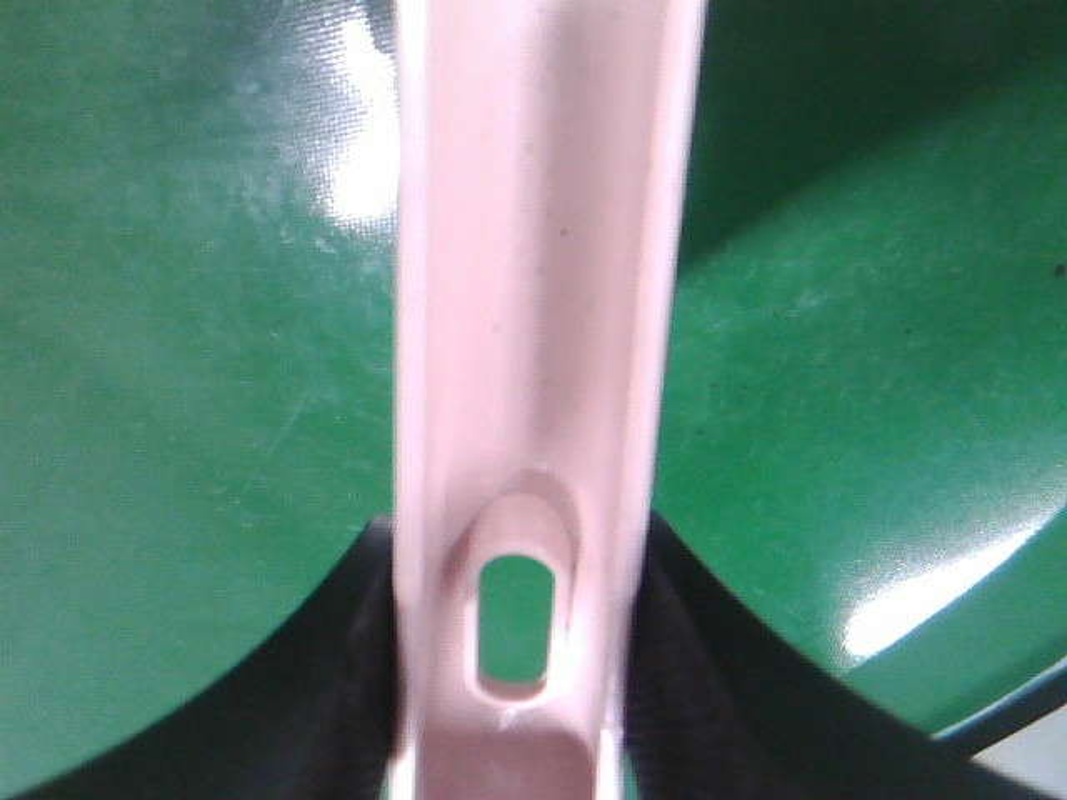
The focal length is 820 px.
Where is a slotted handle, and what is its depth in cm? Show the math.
Position in the image: (534, 334)
Opposite edges: (397, 399), (659, 400)
Size in the image = sqrt((659 - 397)^2 + (400 - 399)^2) = 262 px
Actual size ≈ 3.3 cm
Depth = focal length * actual size / size in the image = 820 * 3.3 / 262 = 10.3 cm
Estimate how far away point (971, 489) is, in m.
0.20
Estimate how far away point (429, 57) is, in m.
0.10
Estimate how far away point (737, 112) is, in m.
0.16
